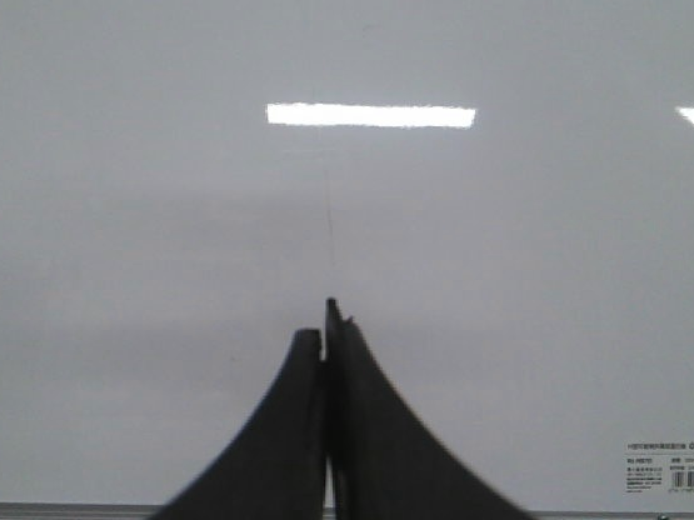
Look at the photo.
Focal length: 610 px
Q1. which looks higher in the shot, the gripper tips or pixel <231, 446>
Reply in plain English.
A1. The gripper tips are higher in the shot.

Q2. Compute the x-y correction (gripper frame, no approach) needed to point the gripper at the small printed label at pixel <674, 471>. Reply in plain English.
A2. It's 18.6 centimetres to the right and 17.9 centimetres down in the gripper's frame.

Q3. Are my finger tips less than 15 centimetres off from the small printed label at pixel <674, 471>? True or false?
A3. False

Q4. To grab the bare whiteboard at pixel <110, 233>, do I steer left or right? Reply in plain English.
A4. left

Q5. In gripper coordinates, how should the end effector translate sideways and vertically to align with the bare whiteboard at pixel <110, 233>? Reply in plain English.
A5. In the tool frame, pointing the fingers straight at the bare whiteboard at pixel <110, 233> calls for a shift of 11.2 centimetres to the left and 5.5 centimetres down.

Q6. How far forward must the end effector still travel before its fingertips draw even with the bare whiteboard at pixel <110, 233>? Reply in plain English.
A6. That'd be 19.6 centimetres.

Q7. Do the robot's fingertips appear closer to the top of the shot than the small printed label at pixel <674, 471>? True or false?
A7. True.

